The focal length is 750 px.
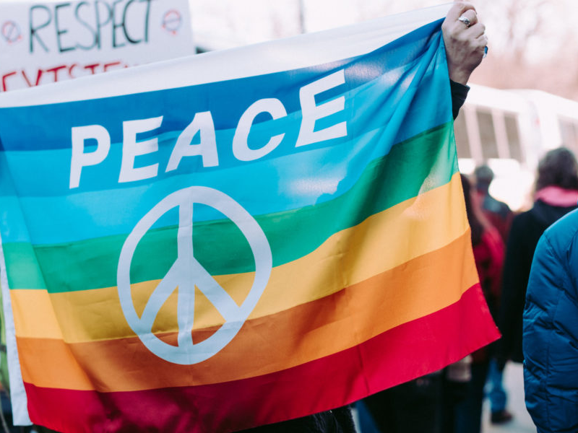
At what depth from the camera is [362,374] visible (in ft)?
7.75

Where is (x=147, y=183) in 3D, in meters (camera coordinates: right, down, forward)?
(-0.47, -0.11, 2.50)

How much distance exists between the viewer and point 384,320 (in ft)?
7.85

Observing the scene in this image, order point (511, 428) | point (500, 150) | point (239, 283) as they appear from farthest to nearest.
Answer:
point (500, 150)
point (511, 428)
point (239, 283)

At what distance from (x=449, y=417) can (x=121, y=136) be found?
8.71ft

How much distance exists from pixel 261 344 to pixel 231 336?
0.32ft

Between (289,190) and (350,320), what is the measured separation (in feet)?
1.50

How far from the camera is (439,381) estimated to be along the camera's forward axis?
386 centimetres

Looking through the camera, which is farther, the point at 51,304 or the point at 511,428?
the point at 511,428

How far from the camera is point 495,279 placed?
14.8ft

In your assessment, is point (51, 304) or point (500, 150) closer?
point (51, 304)

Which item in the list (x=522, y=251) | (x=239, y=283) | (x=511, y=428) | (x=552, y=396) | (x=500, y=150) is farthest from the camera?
(x=500, y=150)

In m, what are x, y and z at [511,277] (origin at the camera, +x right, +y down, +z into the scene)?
(1.20, 0.33, 4.08)

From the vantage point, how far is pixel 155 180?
2495 millimetres

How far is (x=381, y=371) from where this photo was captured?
7.75 feet

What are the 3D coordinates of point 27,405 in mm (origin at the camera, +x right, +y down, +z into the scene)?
(-908, 660, 2579)

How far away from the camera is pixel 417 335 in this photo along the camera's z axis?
2.38 metres

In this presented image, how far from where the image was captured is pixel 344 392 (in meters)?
2.35

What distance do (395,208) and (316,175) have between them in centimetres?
27

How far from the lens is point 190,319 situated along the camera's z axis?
238 cm

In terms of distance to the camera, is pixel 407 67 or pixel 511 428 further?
pixel 511 428

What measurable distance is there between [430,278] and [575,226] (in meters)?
0.54

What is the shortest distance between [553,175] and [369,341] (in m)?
2.23
